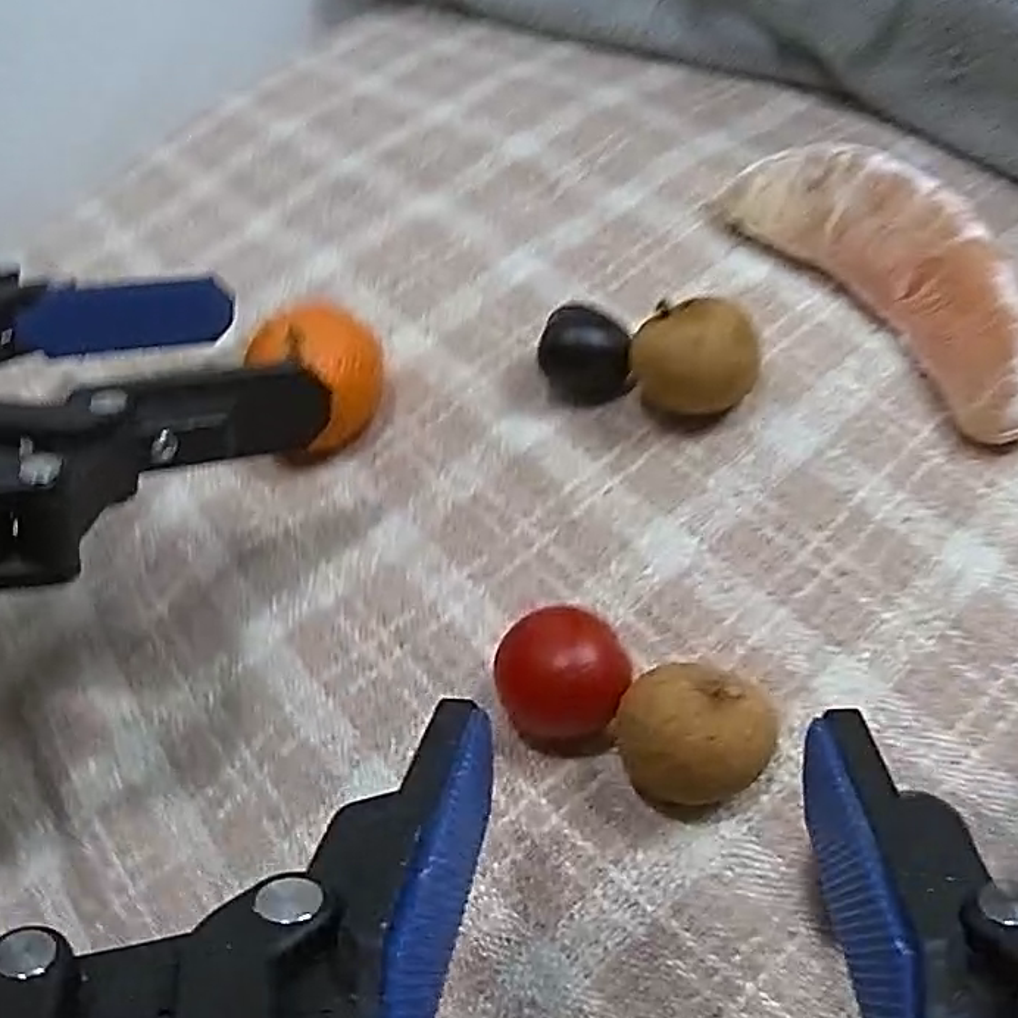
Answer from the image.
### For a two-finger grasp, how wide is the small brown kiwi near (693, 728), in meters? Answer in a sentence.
The small brown kiwi near (693, 728) has a width of 0.028 meters.

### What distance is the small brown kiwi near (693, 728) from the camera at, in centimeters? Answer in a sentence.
The small brown kiwi near (693, 728) has a depth from the camera of 14.8 centimeters.

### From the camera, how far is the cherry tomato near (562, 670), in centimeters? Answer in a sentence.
The cherry tomato near (562, 670) has a depth from the camera of 15.9 centimeters.

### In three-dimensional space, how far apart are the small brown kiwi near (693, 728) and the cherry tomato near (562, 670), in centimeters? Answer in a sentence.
The cherry tomato near (562, 670) lies at a distance from the small brown kiwi near (693, 728) of about 2.6 centimeters.

